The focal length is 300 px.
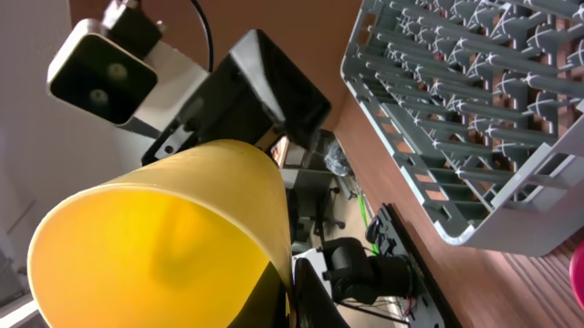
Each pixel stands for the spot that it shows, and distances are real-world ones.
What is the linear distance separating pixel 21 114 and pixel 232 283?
270.7 cm

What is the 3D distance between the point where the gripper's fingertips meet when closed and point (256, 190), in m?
0.028

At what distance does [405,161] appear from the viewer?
413mm

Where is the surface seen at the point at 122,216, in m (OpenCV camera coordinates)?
(-0.064, 0.020, 0.113)

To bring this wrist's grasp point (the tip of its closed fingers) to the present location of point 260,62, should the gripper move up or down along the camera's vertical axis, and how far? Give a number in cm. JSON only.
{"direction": "up", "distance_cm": 8.5}

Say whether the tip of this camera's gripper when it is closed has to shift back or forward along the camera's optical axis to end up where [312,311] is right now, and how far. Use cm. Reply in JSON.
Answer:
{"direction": "back", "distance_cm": 3.4}

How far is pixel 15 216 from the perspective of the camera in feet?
8.151

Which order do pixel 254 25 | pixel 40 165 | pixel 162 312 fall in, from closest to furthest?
pixel 162 312 < pixel 254 25 < pixel 40 165

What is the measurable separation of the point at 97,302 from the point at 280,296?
0.077 m

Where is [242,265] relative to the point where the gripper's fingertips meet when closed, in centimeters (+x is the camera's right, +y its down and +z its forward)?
(-2.1, 1.2, 4.1)

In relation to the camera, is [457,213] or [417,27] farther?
[417,27]

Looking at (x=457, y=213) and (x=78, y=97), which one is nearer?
(x=78, y=97)

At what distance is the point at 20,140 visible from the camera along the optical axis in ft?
7.074

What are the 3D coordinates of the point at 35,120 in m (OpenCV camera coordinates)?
(-1.816, -0.305, 2.094)

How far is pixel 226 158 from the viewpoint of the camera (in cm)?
11.4

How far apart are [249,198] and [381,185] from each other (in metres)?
0.584

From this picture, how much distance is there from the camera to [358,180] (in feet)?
2.437

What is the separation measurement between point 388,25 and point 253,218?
23.60 inches

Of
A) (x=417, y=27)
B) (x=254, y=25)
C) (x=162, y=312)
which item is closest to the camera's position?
(x=162, y=312)

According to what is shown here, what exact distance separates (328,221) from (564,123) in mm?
2686

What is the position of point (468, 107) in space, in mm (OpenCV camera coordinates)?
(195, -60, 319)

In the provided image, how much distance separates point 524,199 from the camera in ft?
0.865

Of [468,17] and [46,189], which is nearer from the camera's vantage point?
[468,17]

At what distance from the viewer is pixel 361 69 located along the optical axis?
62.3 centimetres

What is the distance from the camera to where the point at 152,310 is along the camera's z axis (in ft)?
0.383

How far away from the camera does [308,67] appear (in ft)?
2.615

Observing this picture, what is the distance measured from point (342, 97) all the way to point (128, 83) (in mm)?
755
